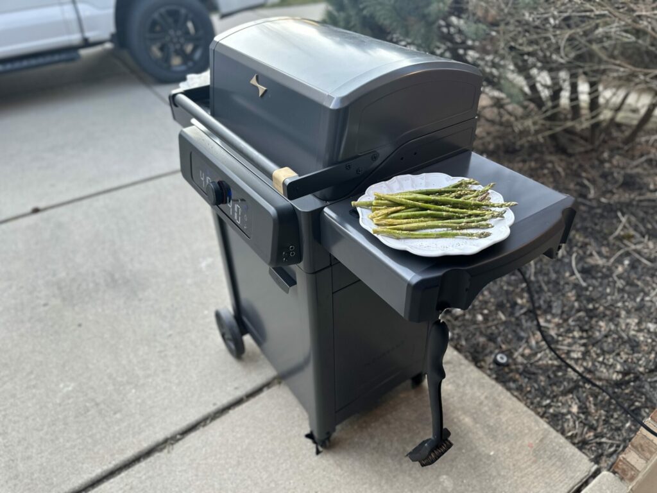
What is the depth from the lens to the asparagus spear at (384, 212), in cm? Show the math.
Opposite edges: (369, 216), (404, 206)
Real span parallel to the image plane ≈ 8.2 cm
Span in the image = sqrt((404 - 369)^2 + (216 - 206)^2) = 36 px
Focal length ≈ 490 px
Depth = focal length * real span / span in the image = 490 * 8.2 / 36 = 111.6 cm
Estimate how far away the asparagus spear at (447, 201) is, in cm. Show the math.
Opposite edges: (380, 197), (511, 206)
Real span parallel to the image plane ≈ 30.1 cm
Span in the image = sqrt((511 - 380)^2 + (206 - 197)^2) = 131 px
Depth = focal length * real span / span in the image = 490 * 30.1 / 131 = 112.6 cm
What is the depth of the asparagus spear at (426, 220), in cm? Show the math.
Opposite edges: (373, 222), (488, 220)
Real span parallel to the image plane ≈ 25.0 cm
Span in the image = sqrt((488 - 373)^2 + (222 - 220)^2) = 115 px
Depth = focal length * real span / span in the image = 490 * 25.0 / 115 = 106.5 cm
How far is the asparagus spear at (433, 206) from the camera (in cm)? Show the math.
Opposite edges: (374, 199), (482, 210)
Real span parallel to the image plane ≈ 24.5 cm
Span in the image = sqrt((482 - 374)^2 + (210 - 199)^2) = 109 px
Depth = focal length * real span / span in the image = 490 * 24.5 / 109 = 110.1 cm
